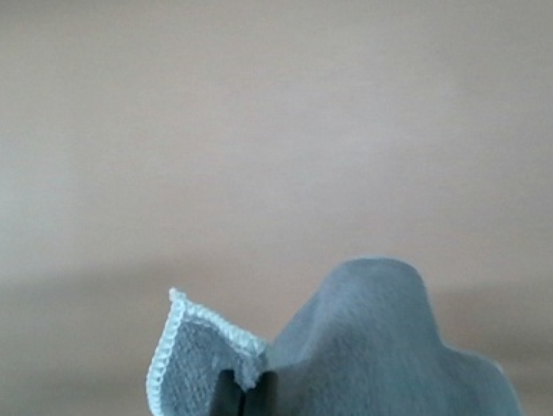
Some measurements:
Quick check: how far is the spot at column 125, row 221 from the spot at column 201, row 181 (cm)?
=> 11.0 cm
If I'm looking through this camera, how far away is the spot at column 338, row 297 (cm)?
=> 20.0 cm
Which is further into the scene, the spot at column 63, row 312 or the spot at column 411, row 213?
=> the spot at column 63, row 312
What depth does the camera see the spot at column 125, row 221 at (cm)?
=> 65.7 cm
